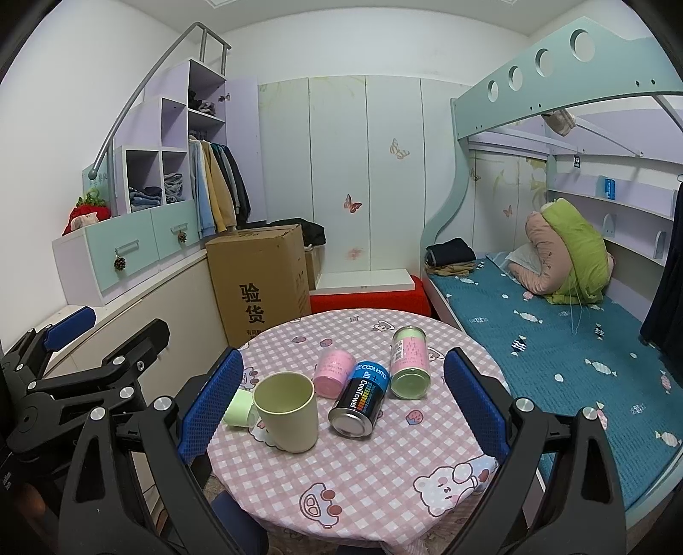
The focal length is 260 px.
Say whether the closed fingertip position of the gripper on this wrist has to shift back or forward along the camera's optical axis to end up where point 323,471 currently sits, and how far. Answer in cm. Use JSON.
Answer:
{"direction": "forward", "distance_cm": 15.1}

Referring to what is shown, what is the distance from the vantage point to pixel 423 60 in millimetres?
1384

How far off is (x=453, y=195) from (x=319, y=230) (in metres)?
1.000

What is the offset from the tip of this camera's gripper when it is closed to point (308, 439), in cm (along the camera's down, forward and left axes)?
(18.1, 17.4, 4.4)

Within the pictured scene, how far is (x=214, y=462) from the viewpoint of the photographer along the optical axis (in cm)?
28.1

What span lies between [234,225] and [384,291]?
101.5 cm

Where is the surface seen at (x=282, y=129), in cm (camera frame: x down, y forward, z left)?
(-104.5, 162.6, 41.3)

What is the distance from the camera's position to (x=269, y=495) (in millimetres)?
242

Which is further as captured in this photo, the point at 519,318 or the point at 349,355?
the point at 519,318

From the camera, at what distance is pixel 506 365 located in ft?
2.613

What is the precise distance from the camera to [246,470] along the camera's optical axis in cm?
27.6

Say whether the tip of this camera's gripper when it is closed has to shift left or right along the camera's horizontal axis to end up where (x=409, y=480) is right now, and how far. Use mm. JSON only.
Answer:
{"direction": "right", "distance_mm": 86}

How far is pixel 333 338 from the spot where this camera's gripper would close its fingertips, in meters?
0.483

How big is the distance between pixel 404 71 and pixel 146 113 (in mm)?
1690

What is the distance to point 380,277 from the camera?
1806 mm

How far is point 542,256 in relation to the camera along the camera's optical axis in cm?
123.2

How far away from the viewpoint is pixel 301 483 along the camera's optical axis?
26.3 centimetres

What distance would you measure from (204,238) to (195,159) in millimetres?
459

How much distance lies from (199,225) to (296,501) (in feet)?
4.607

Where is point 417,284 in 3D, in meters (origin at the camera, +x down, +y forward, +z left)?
(0.051, 1.821, -0.544)

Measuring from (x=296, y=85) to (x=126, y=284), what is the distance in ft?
5.446

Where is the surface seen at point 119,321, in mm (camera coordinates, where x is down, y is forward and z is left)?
(147, 641, 742)

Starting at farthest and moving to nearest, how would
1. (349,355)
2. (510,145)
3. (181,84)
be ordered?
(510,145)
(181,84)
(349,355)

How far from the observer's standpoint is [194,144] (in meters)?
1.181

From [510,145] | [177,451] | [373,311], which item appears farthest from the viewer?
[510,145]

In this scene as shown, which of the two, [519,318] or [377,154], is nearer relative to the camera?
[519,318]

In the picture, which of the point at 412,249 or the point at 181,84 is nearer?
the point at 181,84
